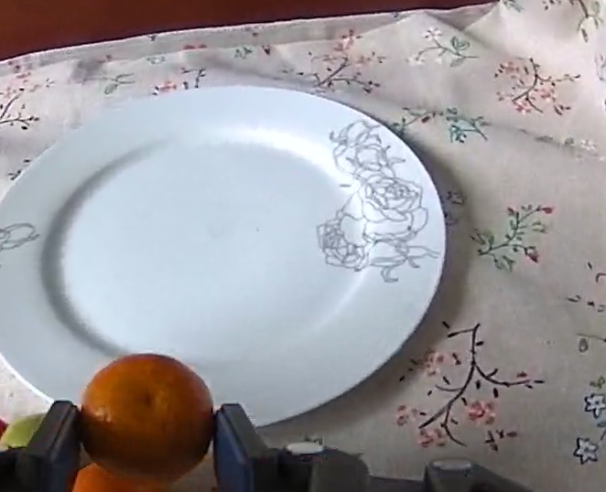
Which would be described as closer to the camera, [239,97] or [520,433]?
[520,433]

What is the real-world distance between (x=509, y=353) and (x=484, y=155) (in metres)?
0.11

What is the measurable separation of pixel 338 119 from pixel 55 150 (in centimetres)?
14.5

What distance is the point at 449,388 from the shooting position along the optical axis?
0.787 ft

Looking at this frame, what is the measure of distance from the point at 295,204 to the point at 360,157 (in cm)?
3.9

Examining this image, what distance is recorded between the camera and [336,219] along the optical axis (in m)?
0.30

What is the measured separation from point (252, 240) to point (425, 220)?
2.95 inches

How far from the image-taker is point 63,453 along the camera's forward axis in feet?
0.37

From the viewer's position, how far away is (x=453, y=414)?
0.23m

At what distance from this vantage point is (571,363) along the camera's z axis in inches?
9.56

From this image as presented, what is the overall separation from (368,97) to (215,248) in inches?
5.11

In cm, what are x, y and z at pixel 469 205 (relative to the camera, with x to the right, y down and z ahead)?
(7.8, -1.9, 31.1)

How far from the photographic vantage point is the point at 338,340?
25.0 centimetres

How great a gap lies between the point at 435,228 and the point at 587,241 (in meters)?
0.08

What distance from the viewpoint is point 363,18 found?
1.343ft

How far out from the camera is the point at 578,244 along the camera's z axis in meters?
0.29

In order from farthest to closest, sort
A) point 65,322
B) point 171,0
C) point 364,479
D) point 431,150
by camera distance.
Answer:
point 171,0 → point 431,150 → point 65,322 → point 364,479

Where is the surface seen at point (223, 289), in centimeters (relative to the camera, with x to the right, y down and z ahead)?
(-3.2, 1.8, 27.6)

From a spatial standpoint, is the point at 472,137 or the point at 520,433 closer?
the point at 520,433

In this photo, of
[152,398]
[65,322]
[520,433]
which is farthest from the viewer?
[65,322]

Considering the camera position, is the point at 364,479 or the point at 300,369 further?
the point at 300,369

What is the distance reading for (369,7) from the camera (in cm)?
40.8

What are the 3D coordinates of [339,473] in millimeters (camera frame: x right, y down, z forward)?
(6, 32, 92)
